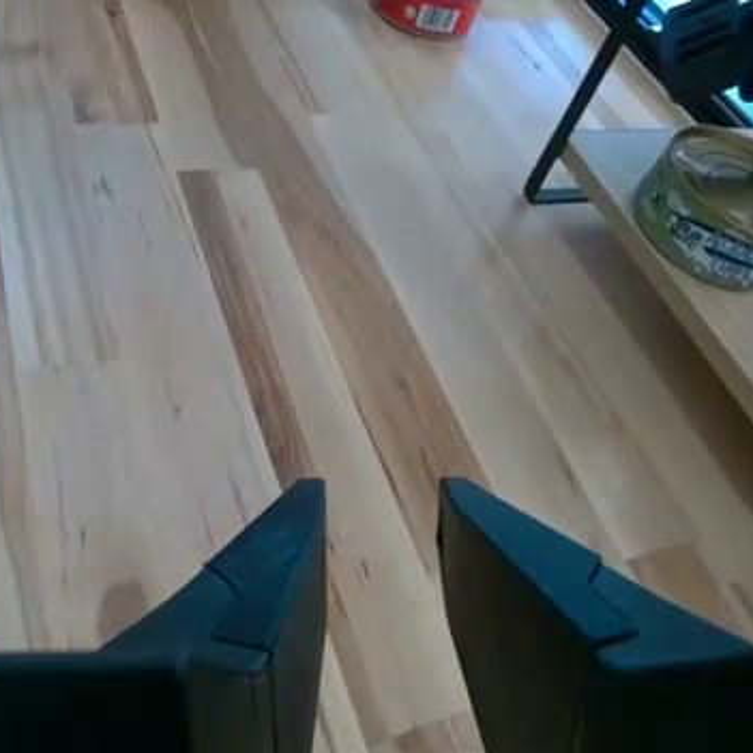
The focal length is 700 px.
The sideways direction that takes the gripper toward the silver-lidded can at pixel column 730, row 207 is right.
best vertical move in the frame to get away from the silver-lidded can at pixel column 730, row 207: down
